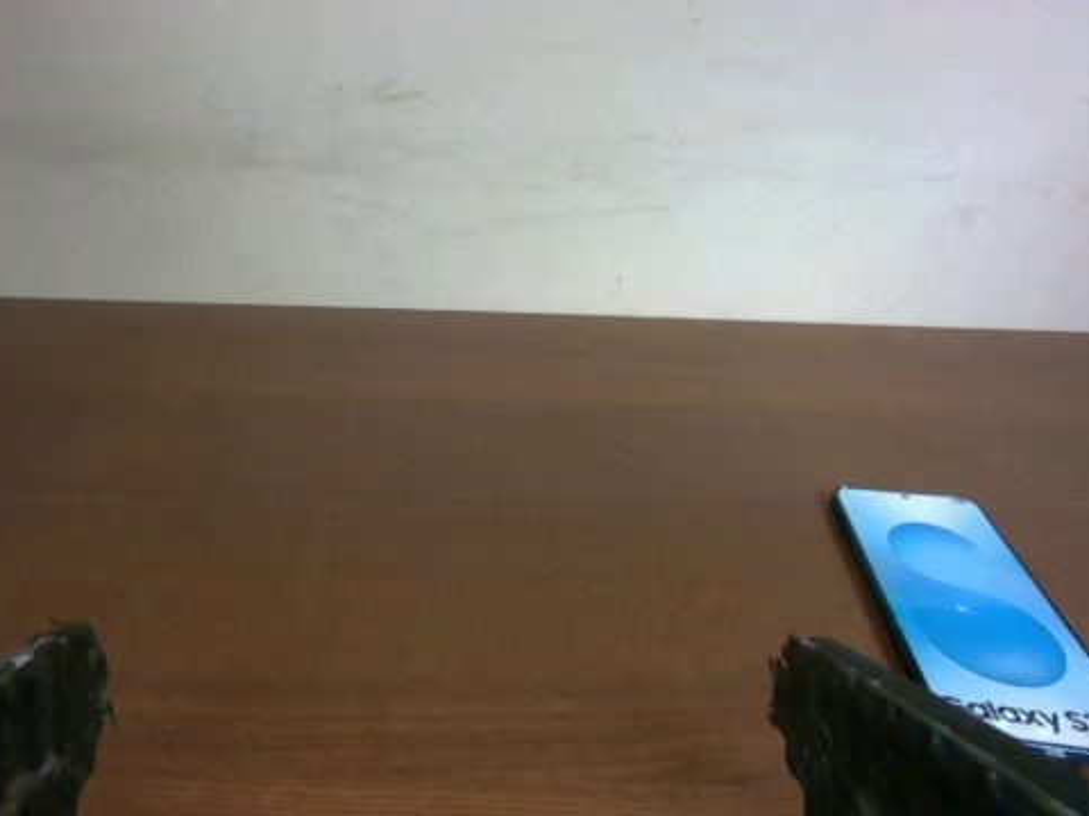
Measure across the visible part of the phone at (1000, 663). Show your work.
Real size ≈ 15.5 cm
Endpoints: (871, 491), (1071, 757)
Size in pixels = √((1071 - 871)² + (757 - 491)²) = 333 px
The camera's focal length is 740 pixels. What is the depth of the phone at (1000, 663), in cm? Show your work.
Distance = focal length · real size / size in pixels = 740 · 15.5 / 333 = 34.4 cm
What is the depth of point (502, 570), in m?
0.358
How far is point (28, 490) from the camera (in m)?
0.402
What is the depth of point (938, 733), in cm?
6.9
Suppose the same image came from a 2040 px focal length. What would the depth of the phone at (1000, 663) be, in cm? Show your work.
Distance = focal length · real size / size in pixels = 2040 · 15.5 / 333 = 95.0 cm
